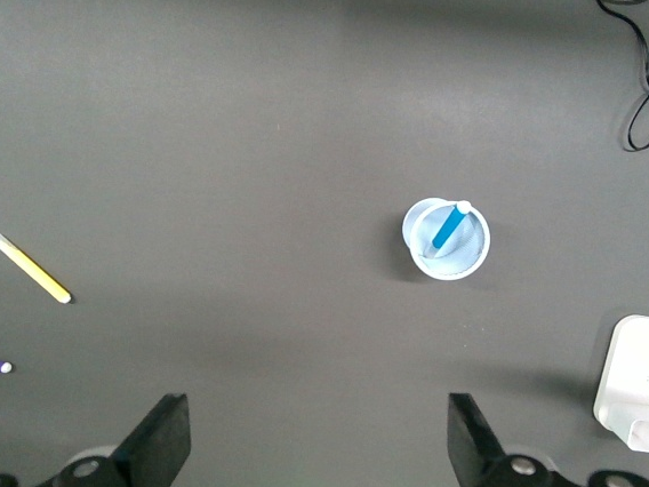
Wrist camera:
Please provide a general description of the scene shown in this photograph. The photograph looks down on a plain grey surface on which several objects are spread apart, including a white cup holding a blue marker and a yellow stick-shaped object at the left edge. A white plastic object lies at the right edge, and a black cable is visible in the upper right corner. Two dark gripper fingers extend into view from the bottom.
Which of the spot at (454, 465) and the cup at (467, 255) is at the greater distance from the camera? Looks like the cup at (467, 255).
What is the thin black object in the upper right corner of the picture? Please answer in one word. Cable
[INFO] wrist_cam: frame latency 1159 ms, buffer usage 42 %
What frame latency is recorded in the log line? The recorded frame latency is 1159 ms.
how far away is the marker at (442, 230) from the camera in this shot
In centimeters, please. It's roughly 51.1 centimetres from the lens.
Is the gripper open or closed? The gripper is open.
